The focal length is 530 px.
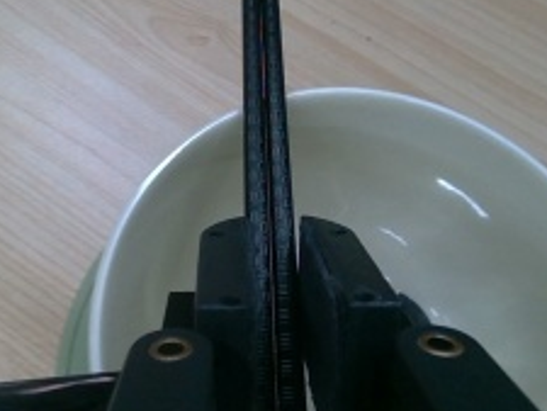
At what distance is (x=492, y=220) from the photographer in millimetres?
148

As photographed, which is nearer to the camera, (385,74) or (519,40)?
(385,74)

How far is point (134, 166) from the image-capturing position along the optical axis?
197 millimetres

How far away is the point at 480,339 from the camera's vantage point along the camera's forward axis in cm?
15.8

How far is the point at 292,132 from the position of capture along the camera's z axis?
0.14 metres

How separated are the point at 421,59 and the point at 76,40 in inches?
5.98

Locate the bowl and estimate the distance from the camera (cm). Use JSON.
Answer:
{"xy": [492, 234], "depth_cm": 14.9}

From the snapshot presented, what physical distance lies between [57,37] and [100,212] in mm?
85

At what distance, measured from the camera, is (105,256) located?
0.11 metres

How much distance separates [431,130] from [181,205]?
6.8 centimetres

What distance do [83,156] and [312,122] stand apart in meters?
0.10

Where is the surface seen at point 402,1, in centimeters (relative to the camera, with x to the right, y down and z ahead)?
(6.1, -9.7, 26.1)

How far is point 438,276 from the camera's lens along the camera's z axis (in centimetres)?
16.4

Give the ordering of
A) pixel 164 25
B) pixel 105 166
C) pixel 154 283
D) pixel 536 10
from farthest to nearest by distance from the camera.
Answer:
pixel 536 10
pixel 164 25
pixel 105 166
pixel 154 283

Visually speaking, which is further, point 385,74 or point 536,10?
point 536,10

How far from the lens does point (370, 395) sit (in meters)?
0.07

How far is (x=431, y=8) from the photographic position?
0.26 metres

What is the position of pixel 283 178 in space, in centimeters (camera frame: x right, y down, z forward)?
(0.2, -0.5, 10.2)
